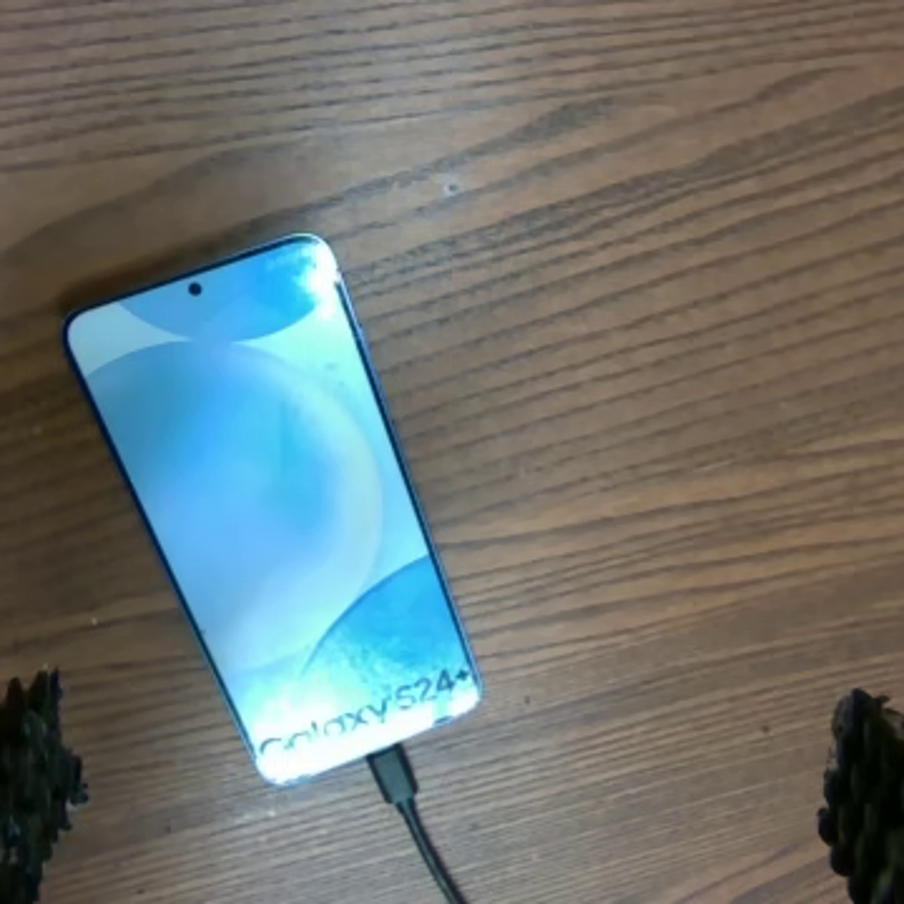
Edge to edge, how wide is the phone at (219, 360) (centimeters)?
~7.4 centimeters

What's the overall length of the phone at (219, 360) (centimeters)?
~15.6 centimeters

